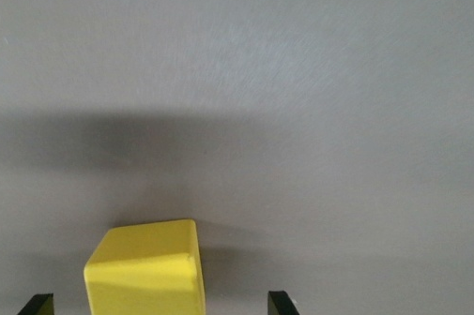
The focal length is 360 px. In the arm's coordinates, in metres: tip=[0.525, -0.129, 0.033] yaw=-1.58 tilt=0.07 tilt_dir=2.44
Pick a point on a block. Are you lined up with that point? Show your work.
Block: at (148, 302)
Going straight down, the gripper lands at: (161, 299)
Error right in the image ≈ -0.004 m
Error up in the image ≈ 0.003 m
Image right, in the arm's axes = (cos(yaw), sin(yaw)) = (cos(-1.58), sin(-1.58)) = (-0.009, -1.000)
Image up, in the arm's axes = (-sin(yaw), cos(yaw)) = (1.000, -0.009)
Move = error right * image right + error up * image up = -0.004 * (-0.009, -1.000) + 0.003 * (1.000, -0.009) = (0.003, 0.004) m
Target = tip + move = (0.525, -0.129) + (0.003, 0.004) = (0.528, -0.125) m
Length of the move = sqrt(0.003^2 + 0.004^2) = 0.005 m
Lined up (within 0.02 m)? 0.005 < 0.02, so yes
